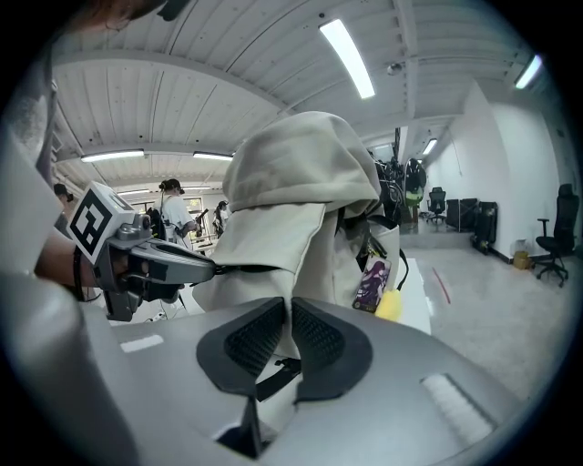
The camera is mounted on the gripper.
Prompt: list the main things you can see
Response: beige bag, two grippers, office chairs, ceiling lights, people

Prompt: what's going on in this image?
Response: A beige fabric bag sits in front of the gripper jaws while a second gripper with a black-and-white marker holds it from the left, in a large white room with people in the background.

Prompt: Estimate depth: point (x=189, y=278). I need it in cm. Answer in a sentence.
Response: The distance from the camera to point (x=189, y=278) is 13.3 cm.

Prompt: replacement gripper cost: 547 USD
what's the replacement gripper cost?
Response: 547 USD

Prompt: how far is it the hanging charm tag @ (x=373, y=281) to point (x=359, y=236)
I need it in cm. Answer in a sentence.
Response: distance from the hanging charm tag @ (x=373, y=281) to point (x=359, y=236) is roughly 7.7 cm

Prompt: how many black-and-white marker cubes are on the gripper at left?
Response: There is one marker cube on the left gripper.

